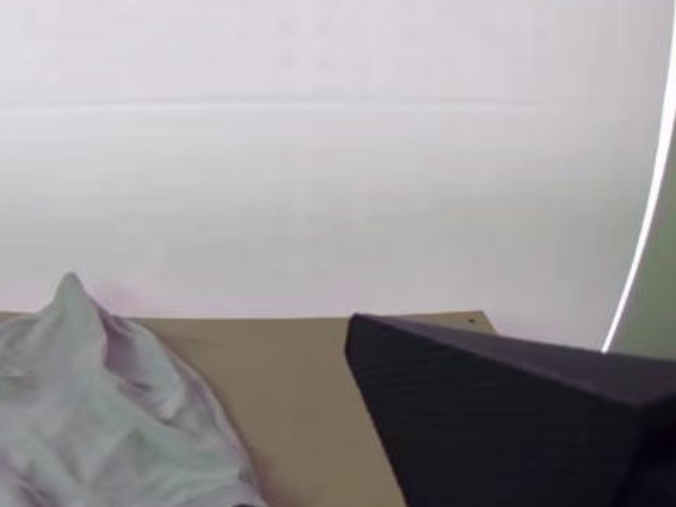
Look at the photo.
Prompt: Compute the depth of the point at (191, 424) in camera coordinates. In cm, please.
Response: 44.6 centimeters

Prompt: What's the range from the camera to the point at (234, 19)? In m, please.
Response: 0.490 meters

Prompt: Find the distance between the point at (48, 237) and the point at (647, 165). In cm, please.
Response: 71.7 centimeters

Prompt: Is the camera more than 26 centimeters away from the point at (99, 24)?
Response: yes

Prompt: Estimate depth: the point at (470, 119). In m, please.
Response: 0.586 meters

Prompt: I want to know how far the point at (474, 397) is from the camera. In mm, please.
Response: 77 millimeters

